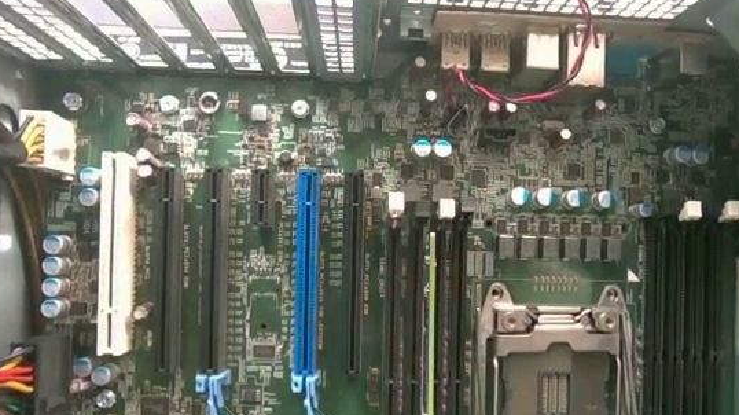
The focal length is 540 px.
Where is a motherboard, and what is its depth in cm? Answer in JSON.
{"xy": [337, 238], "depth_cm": 24.8}
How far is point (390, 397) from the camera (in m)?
0.246
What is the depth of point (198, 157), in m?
0.243
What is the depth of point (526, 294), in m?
0.254
